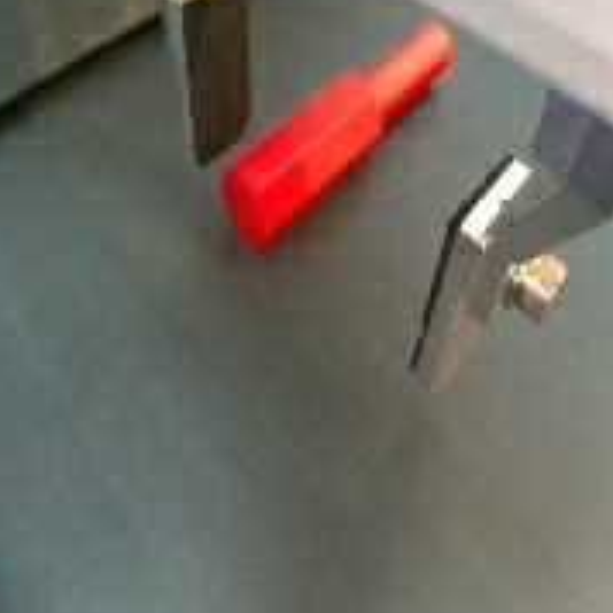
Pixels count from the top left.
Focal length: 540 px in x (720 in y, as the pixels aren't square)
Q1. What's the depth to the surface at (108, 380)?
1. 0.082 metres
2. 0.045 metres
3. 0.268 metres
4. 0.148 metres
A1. 4

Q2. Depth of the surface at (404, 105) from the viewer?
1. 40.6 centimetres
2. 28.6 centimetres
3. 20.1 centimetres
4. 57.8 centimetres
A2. 3

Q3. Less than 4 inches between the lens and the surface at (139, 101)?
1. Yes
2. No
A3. 2

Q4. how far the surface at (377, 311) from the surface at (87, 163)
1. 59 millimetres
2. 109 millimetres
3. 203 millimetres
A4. 2

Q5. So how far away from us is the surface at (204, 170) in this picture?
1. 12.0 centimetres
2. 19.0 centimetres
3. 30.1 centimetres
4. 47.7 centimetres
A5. 2

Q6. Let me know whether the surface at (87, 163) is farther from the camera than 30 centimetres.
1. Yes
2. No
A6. 2

